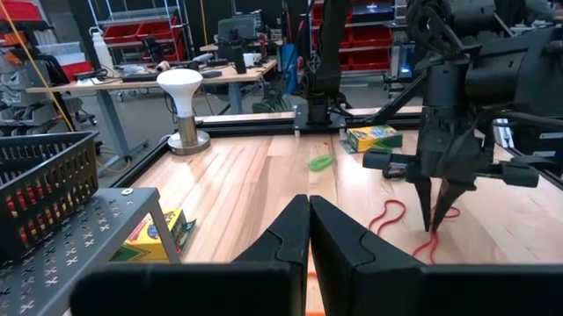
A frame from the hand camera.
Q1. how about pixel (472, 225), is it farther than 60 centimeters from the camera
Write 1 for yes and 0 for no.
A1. 0

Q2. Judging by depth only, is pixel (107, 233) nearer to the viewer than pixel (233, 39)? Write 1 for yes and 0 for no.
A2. 1

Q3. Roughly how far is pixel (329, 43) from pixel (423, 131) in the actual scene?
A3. Best guess: 31.8 centimeters.

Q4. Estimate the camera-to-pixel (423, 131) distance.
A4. I'd say 32.7 centimeters.

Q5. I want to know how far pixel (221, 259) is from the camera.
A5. I'd say 35.6 centimeters.

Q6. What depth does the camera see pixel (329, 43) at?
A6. It's 56.5 centimeters away.

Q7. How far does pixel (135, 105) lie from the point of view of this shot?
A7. 405.5 centimeters from the camera.

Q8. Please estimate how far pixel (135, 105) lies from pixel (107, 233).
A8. That's roughly 442.1 centimeters.

